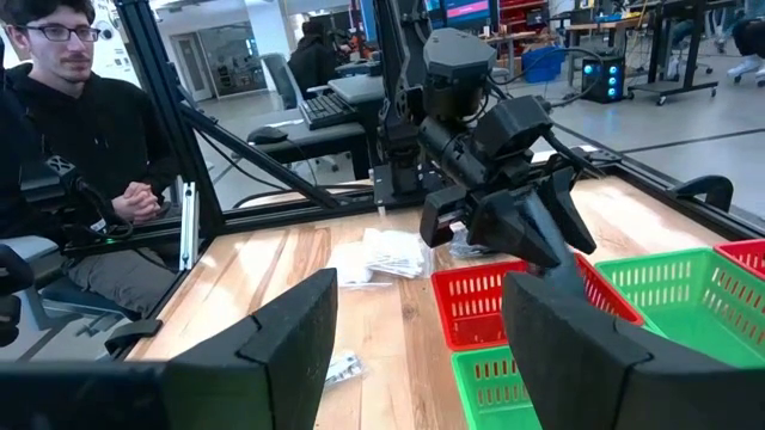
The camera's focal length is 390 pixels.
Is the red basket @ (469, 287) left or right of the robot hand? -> right
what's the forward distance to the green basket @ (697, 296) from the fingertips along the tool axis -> 22.7 cm
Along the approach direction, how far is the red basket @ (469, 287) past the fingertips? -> 26.1 cm
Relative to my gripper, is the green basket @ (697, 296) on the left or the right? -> right
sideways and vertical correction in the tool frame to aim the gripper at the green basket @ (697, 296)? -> right: 29.4 cm, down: 14.8 cm
